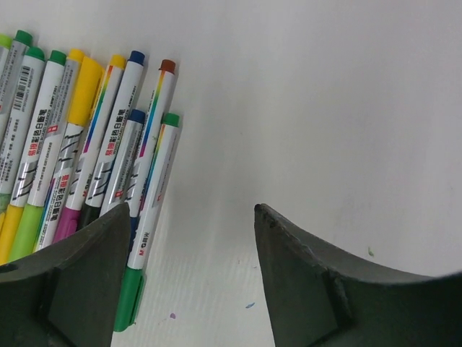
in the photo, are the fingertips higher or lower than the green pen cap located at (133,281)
higher
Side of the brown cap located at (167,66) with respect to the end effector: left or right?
left
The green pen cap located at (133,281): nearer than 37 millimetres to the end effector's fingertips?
no
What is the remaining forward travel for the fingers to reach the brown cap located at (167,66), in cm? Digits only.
9.2
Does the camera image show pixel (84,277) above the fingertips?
no
